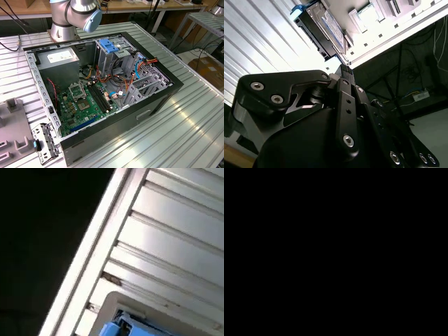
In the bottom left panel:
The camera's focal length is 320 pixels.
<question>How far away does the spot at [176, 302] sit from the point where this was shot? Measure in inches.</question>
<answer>Roughly 14.3 inches</answer>
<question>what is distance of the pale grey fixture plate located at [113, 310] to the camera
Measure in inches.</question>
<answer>Roughly 13.8 inches</answer>
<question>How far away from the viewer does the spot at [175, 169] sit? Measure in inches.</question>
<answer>Roughly 15.0 inches</answer>
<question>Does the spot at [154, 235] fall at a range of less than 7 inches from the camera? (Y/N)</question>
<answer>N</answer>
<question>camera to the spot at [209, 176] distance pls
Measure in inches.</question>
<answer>Roughly 14.9 inches</answer>
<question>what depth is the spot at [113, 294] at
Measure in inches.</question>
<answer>Roughly 14.2 inches</answer>
